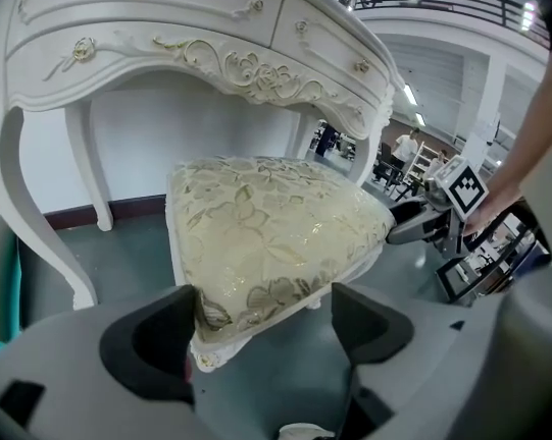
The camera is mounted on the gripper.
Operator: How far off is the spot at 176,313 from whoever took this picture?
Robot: Close to 6.4 centimetres.
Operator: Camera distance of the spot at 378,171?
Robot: Somewhere near 260.2 centimetres.
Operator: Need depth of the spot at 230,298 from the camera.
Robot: The camera is 8.8 centimetres from the spot at 230,298.
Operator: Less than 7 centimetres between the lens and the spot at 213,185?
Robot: No.
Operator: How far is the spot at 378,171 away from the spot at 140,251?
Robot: It's about 343.6 centimetres.
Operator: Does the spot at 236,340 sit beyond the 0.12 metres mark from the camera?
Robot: No.
